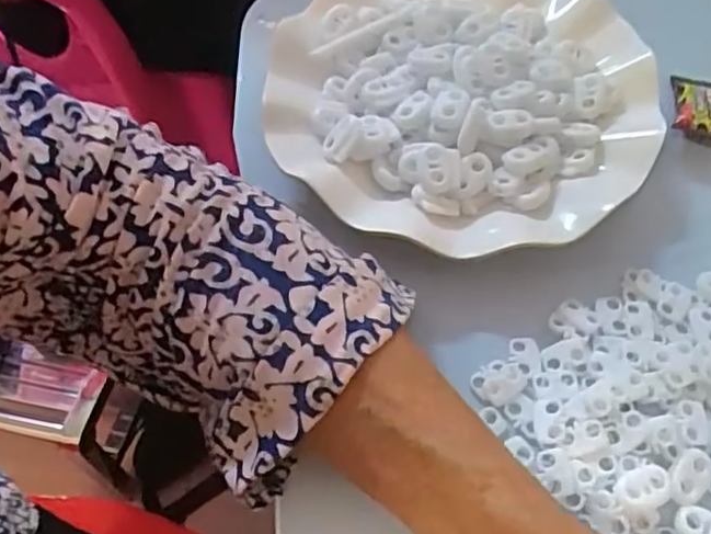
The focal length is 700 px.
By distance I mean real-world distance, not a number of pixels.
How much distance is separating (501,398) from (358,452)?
0.072 metres

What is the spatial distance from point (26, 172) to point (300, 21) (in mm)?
171

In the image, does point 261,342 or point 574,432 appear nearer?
point 261,342

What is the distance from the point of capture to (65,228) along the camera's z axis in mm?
238

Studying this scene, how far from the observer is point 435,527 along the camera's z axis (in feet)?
0.711

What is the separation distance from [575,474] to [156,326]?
0.535 feet

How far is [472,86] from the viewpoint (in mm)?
333

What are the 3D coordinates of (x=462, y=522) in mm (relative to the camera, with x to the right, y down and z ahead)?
(33, 78, 208)

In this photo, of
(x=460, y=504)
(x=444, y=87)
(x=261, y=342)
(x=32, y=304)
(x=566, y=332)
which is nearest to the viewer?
(x=460, y=504)

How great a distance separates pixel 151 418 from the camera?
3.278 ft

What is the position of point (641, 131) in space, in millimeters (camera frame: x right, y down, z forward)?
(135, -64, 324)

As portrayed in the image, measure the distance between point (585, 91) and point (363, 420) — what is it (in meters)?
0.204

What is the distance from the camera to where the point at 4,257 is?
0.230m

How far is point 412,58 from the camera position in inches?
13.70

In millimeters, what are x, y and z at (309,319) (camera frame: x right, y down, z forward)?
(-15, 18, 234)

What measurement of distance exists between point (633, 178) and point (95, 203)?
0.223 metres

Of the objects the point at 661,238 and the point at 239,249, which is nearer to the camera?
the point at 239,249

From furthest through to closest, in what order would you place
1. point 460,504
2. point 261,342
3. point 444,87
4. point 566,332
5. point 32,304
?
1. point 444,87
2. point 566,332
3. point 32,304
4. point 261,342
5. point 460,504

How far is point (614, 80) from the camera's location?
1.113 ft

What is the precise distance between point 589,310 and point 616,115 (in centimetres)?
10.3

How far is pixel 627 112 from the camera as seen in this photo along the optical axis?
33.1cm

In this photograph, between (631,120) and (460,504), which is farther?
(631,120)

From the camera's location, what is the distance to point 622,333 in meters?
0.286
